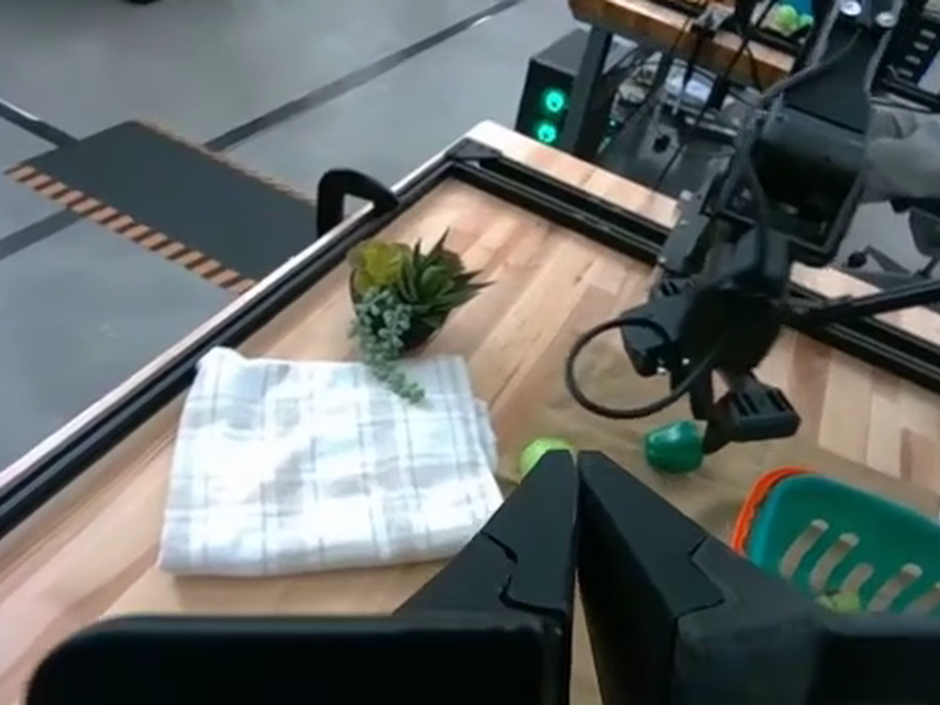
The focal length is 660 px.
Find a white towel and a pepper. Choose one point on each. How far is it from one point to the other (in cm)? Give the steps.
White towel: pixel (333, 477), depth ≈ 51.5 cm
Pepper: pixel (671, 444), depth ≈ 59.7 cm
Difference in the image plane ≈ 28.4 cm
Depth difference = 59.7 − 51.5 = 8.2 cm
Total distance = √(difference in the image plane² + depth difference²) = √(28.4² + 8.2²) = 29.6 cm
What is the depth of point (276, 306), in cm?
64.5
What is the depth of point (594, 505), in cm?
8.5
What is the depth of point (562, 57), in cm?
219.6
